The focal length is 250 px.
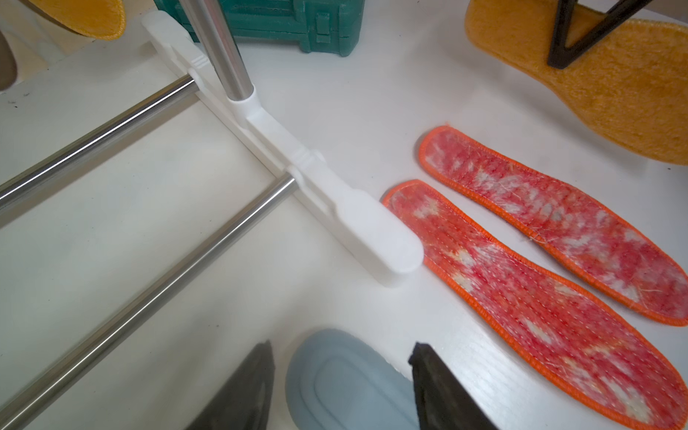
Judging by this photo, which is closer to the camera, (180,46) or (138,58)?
(180,46)

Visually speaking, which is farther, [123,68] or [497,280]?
[123,68]

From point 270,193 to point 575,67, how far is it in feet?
0.897

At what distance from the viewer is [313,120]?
10.82 inches

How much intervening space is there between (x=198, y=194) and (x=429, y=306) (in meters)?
0.230

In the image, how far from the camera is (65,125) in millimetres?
278

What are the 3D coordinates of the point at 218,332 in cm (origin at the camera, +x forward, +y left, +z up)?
(19.1, 9.8, -8.5)

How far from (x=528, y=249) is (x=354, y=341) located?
167 millimetres

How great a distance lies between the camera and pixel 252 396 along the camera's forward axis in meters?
0.074

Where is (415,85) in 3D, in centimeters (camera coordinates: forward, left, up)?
(29.4, -8.4, 14.4)

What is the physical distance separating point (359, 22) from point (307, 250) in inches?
10.35

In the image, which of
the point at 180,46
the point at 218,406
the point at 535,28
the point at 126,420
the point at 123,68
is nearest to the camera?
the point at 218,406

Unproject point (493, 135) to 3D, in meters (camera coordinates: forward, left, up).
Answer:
(0.263, -0.159, 0.079)

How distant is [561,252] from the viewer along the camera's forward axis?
0.675 feet

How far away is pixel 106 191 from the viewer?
242 mm

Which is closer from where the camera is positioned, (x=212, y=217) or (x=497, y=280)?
(x=497, y=280)

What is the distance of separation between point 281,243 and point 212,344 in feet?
0.287

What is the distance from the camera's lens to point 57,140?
0.884 ft

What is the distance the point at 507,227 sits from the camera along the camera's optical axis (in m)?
0.224

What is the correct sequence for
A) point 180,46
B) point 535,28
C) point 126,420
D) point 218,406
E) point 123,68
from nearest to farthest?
point 218,406, point 126,420, point 535,28, point 180,46, point 123,68

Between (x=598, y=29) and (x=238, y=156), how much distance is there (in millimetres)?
317

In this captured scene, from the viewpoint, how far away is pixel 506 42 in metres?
0.232

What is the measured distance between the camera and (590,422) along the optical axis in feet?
0.550
